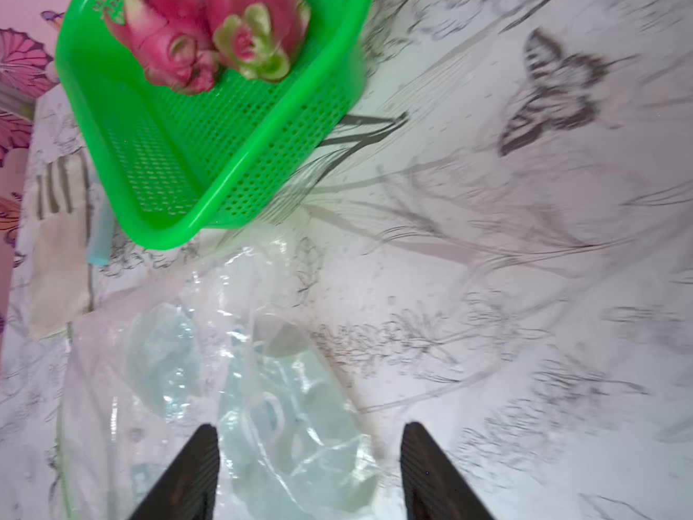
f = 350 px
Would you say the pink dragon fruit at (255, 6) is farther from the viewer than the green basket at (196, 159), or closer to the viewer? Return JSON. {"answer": "closer"}
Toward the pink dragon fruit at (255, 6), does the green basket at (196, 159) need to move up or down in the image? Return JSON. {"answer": "up"}
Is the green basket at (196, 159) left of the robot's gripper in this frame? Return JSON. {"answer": true}
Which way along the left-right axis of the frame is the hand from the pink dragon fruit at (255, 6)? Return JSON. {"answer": "right"}
